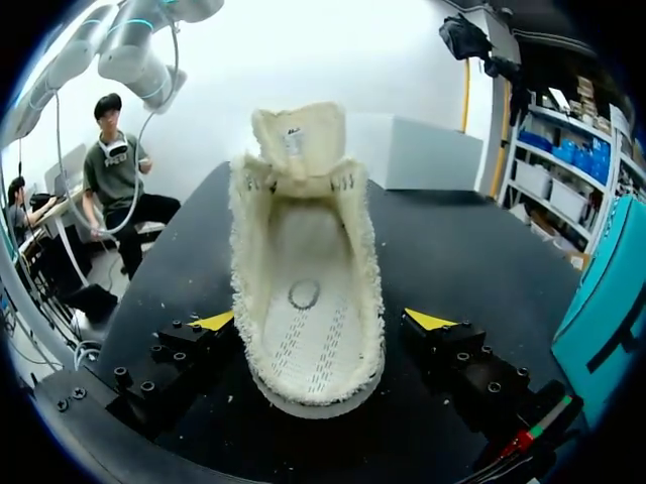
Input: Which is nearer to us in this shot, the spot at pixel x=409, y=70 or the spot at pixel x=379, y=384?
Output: The spot at pixel x=379, y=384
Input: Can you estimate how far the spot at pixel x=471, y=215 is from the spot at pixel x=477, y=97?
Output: 81.0 inches
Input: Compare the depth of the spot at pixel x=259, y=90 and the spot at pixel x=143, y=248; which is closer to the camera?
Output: The spot at pixel x=259, y=90
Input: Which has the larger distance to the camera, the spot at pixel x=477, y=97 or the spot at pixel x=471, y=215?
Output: The spot at pixel x=477, y=97
